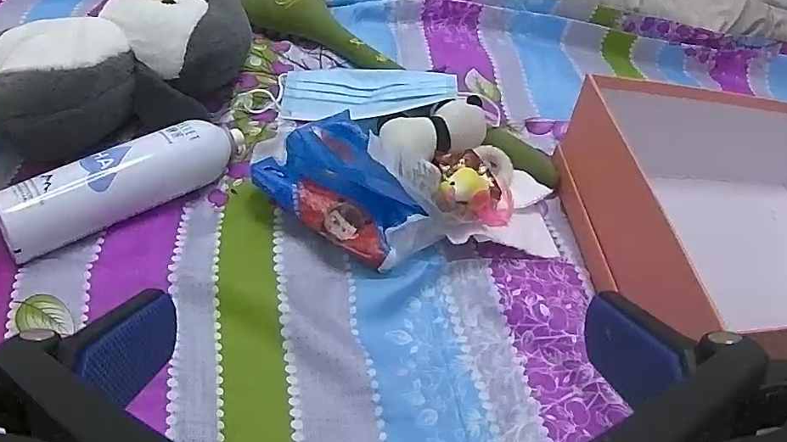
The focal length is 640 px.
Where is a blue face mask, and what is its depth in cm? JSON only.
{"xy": [358, 92], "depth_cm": 66.3}
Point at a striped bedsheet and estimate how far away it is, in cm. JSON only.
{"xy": [300, 379], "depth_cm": 42.1}
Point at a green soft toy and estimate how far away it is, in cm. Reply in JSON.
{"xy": [527, 159], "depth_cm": 62.7}
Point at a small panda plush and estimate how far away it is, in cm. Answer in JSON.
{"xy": [444, 126], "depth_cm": 59.8}
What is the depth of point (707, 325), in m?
0.360
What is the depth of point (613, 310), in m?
0.123
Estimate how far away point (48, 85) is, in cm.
48.1
